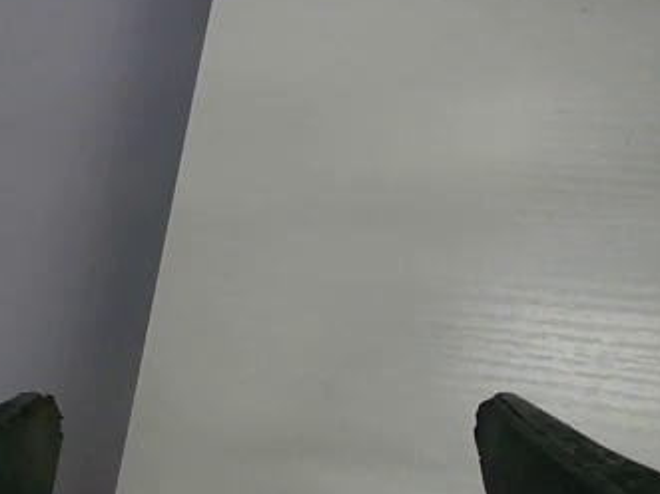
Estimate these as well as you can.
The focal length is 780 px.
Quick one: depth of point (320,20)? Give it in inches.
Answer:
Approximately 12.8 in.
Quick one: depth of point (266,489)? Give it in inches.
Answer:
Approximately 11.2 in.
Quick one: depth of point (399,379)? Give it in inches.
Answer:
Approximately 10.9 in.
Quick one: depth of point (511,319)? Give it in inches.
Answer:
Approximately 10.6 in.
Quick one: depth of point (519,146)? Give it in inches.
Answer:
Approximately 11.1 in.
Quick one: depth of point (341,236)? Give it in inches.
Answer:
Approximately 11.8 in.
